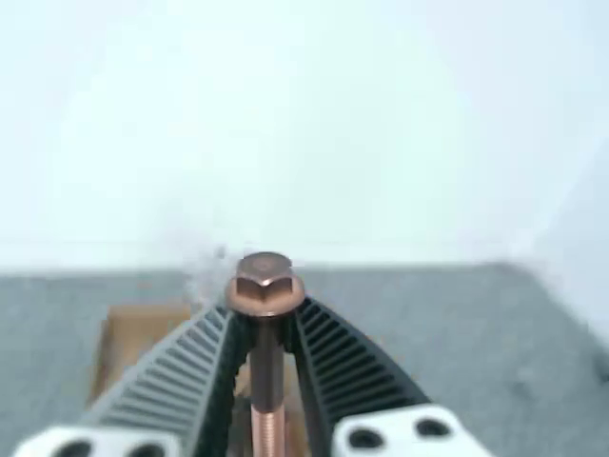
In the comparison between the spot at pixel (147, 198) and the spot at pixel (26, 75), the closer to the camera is the spot at pixel (26, 75).
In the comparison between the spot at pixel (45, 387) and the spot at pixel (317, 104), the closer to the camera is the spot at pixel (45, 387).
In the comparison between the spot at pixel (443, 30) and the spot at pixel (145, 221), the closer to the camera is the spot at pixel (443, 30).
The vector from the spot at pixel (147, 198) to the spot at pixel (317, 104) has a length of 8.4 inches.
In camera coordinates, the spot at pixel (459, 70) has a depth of 18.2 inches.
